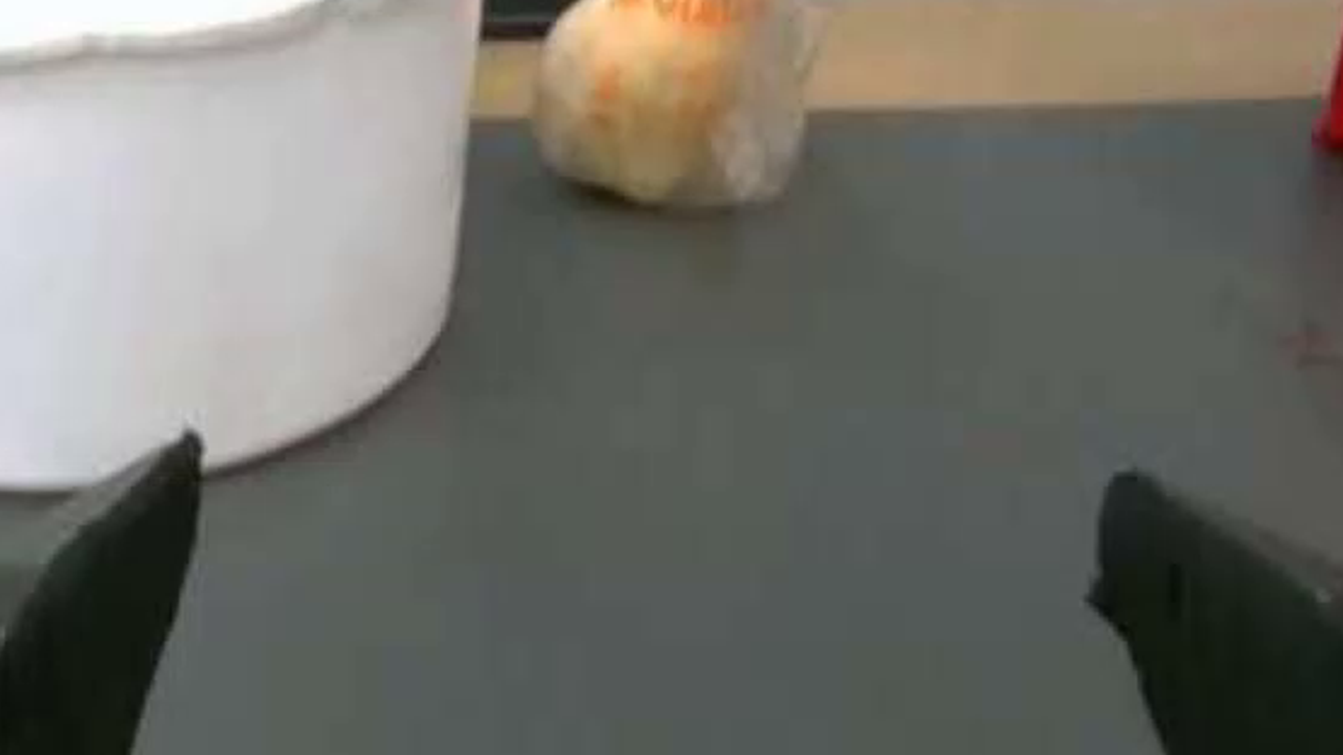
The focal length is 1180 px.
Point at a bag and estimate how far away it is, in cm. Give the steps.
Position in the image: (673, 73)
Edge pixels: (543, 51), (809, 64)
Size in the image = √((809 - 543)² + (64 - 51)²) = 266 px
Real size ≈ 9.9 cm
Depth = focal length × real size / size in the image = 1180 × 9.9 / 266 = 43.9 cm
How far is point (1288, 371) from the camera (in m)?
0.356
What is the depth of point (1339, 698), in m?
0.096
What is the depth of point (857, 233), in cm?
43.7
